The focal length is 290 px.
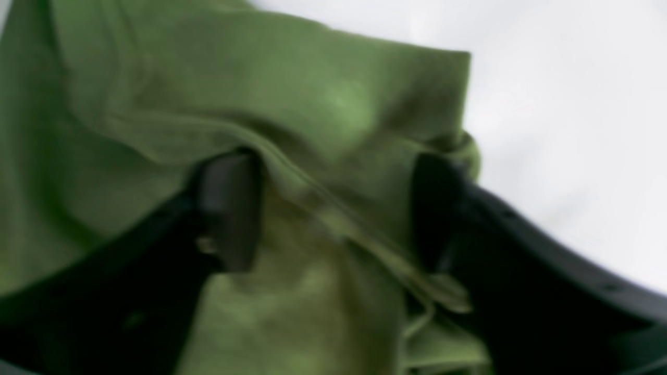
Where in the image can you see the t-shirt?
(312, 104)

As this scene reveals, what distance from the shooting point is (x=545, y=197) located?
0.17 m

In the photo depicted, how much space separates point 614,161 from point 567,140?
0.108 ft

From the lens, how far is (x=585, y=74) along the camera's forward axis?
16.3 centimetres

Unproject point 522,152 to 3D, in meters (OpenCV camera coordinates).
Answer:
(0.111, -0.021, 0.167)

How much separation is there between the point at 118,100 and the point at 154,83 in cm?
1.4

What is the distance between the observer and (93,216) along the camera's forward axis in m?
0.11

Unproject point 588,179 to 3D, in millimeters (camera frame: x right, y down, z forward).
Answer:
(153, -5, 170)

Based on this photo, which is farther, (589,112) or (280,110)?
(589,112)

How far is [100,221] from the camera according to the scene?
10.6cm

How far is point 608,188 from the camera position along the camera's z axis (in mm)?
171

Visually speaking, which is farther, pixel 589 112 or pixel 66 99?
pixel 589 112

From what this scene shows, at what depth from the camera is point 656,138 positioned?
0.553ft

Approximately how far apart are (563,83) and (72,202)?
0.809ft

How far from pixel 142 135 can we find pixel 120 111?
0.01m

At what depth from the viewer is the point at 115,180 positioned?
107mm

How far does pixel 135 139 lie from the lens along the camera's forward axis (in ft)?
0.33
